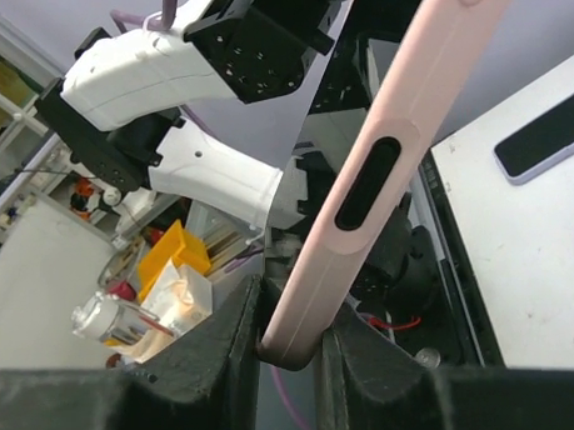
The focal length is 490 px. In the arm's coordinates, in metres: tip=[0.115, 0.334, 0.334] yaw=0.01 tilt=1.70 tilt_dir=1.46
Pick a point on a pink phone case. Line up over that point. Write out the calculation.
Pink phone case: at (455, 20)
Going straight down, the gripper lands: below the picture
Error right in the picture ≈ 0.078 m
Error up in the picture ≈ -0.031 m, after correcting for the viewing angle (in raw pixels, the point is above the landing spot)
Picture right, in the arm's axes = (cos(yaw), sin(yaw)) = (cos(0.01), sin(0.01)) = (1.000, 0.010)
Picture up, in the arm's axes = (-sin(yaw), cos(yaw)) = (-0.010, 1.000)
Move = error right × picture right + error up × picture up = 0.078 × (1.000, 0.010) + (-0.031) × (-0.010, 1.000) = (0.078, -0.030) m
New position = tip + move = (0.115, 0.334) + (0.078, -0.030) = (0.193, 0.304) m
Distance to move = √(0.078² + (-0.030)²) = 0.084 m
Lined up before moving (within 0.02 m)? 0.084 ≥ 0.02, so no
